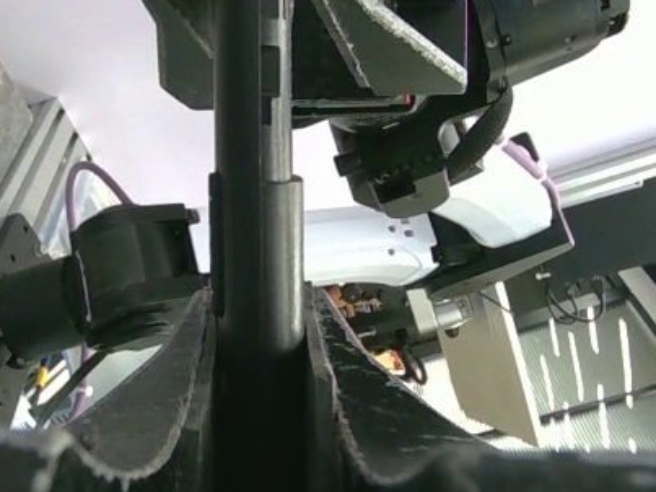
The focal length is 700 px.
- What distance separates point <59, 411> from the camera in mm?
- ~523 millimeters.
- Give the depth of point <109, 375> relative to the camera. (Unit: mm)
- ~621 millimeters.
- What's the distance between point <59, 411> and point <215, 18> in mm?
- ~490 millimeters.
